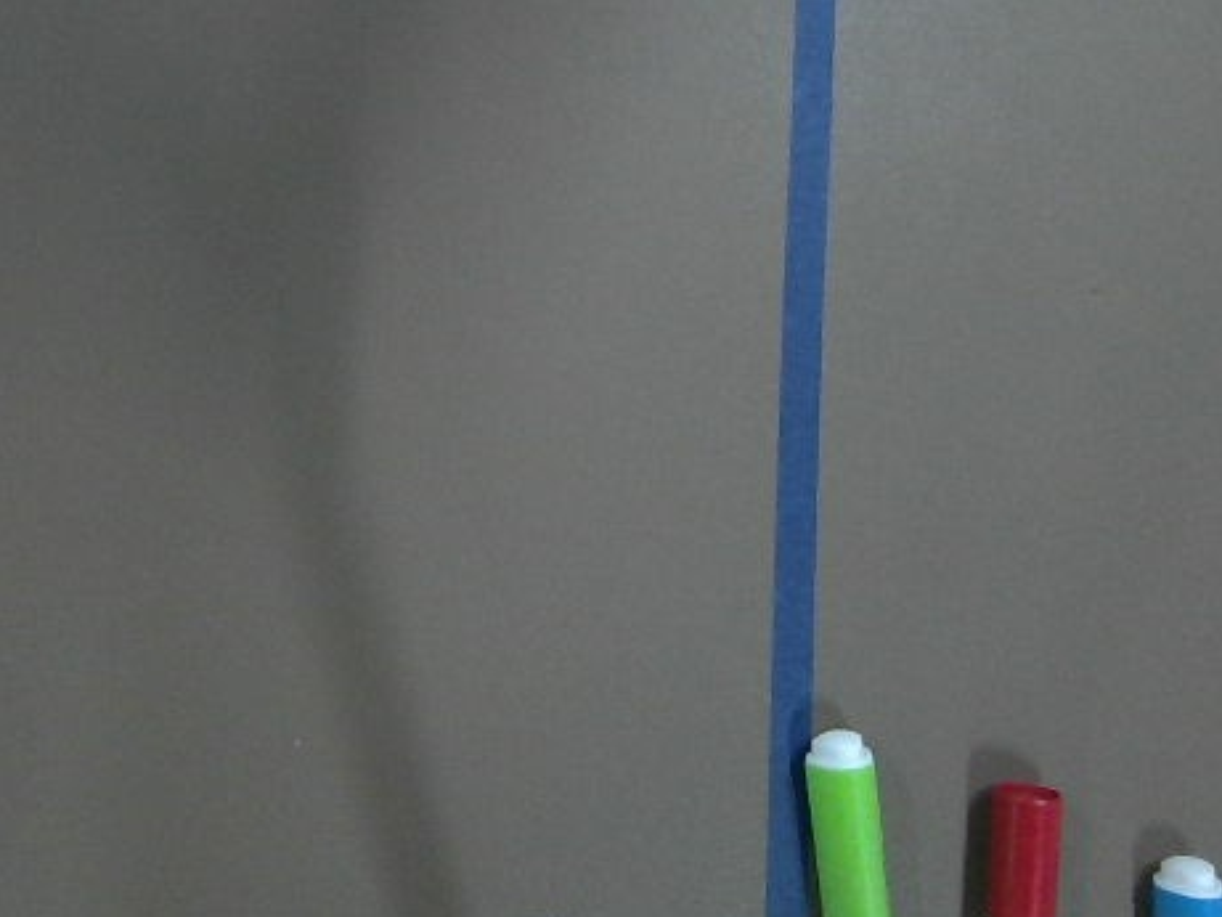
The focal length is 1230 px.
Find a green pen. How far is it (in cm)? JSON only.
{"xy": [838, 761], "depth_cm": 27.2}
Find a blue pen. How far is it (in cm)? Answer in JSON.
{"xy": [1191, 907], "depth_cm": 27.8}
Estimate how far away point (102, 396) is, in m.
0.27
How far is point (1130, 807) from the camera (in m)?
0.29
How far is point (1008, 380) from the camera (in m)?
0.29
